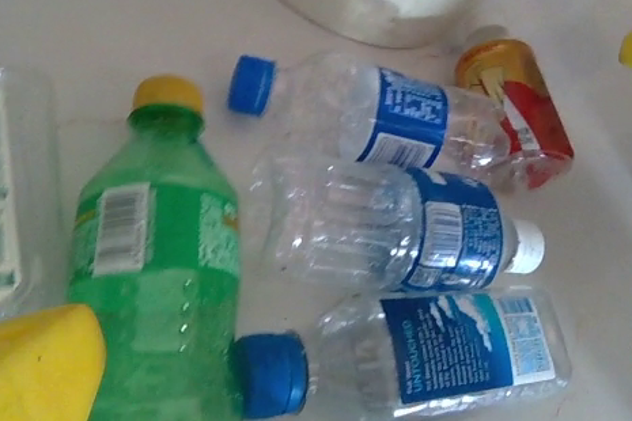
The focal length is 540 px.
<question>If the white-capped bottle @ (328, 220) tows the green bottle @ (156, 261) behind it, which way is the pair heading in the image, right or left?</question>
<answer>Right</answer>
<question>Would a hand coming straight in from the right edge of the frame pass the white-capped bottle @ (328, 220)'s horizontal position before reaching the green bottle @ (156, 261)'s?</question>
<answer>Yes</answer>
